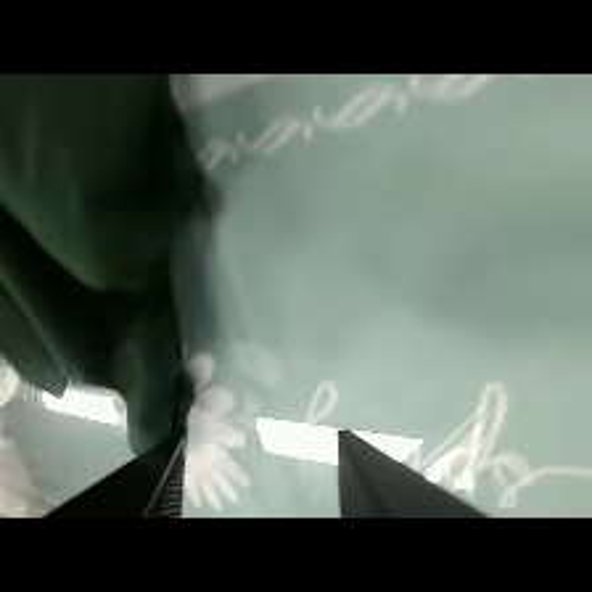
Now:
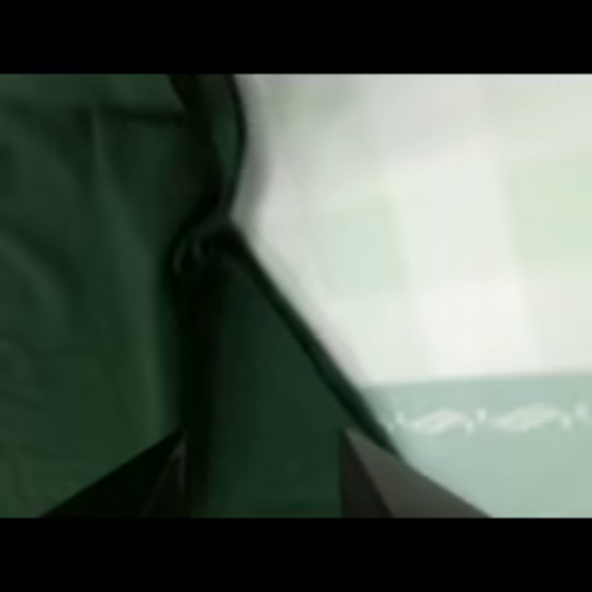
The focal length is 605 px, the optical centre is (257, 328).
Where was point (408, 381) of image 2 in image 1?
out of view
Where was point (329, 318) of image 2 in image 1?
out of view
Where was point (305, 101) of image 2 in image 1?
out of view
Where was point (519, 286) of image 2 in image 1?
out of view
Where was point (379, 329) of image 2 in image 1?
out of view
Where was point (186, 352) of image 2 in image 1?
out of view
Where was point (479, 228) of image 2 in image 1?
out of view
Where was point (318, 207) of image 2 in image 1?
out of view
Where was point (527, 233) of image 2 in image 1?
out of view
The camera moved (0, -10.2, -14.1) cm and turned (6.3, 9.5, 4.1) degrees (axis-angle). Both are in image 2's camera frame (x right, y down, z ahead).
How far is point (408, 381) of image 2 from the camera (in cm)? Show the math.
Same point in image 1: out of view, so can't triangulate
Depth ≈ 27.1 cm
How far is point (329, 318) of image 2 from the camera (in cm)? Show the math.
Same point in image 1: out of view, so can't triangulate
Depth ≈ 28.1 cm
